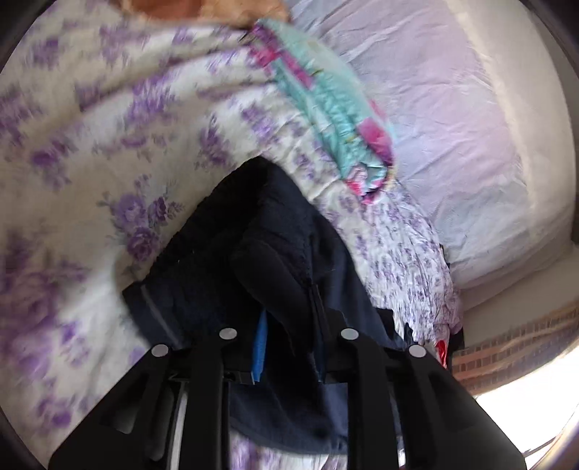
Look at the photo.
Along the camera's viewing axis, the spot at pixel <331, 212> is 313 mm out.
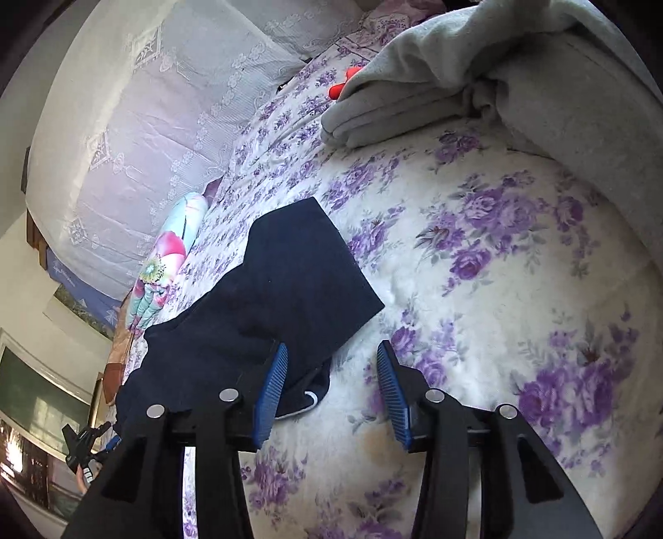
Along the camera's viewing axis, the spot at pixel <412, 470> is 76 mm out.
